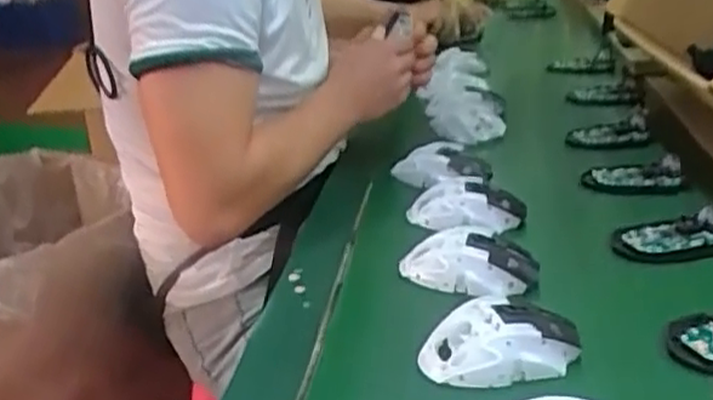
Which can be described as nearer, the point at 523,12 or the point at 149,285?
the point at 149,285

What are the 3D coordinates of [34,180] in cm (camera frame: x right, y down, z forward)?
(-52.7, -3.3, 126.3)

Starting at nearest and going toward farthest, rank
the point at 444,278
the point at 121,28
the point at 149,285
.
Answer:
1. the point at 444,278
2. the point at 121,28
3. the point at 149,285

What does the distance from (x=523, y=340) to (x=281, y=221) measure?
16.65 inches

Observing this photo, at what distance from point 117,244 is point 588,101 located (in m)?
0.721

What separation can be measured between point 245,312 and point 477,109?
412mm

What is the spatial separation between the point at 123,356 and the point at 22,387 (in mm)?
145

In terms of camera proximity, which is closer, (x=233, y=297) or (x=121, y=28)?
(x=121, y=28)

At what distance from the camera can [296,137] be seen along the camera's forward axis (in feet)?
2.612

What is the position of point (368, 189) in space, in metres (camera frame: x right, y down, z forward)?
(0.013, -0.012, 0.881)

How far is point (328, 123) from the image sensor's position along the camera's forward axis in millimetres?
775

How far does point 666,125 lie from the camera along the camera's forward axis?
3.158ft

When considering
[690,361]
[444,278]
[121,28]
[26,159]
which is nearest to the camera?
[690,361]

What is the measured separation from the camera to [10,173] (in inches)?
49.24

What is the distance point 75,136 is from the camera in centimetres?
223.5

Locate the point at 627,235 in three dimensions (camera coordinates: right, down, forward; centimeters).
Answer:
(24.8, 3.3, 69.3)

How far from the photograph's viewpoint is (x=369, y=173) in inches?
35.42

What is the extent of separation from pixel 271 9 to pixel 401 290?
327 mm

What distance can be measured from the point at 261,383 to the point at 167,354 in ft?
1.109

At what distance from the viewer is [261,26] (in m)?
0.780

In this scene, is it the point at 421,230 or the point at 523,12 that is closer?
the point at 421,230

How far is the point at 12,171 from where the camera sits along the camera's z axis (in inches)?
49.34

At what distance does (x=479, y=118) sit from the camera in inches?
39.91
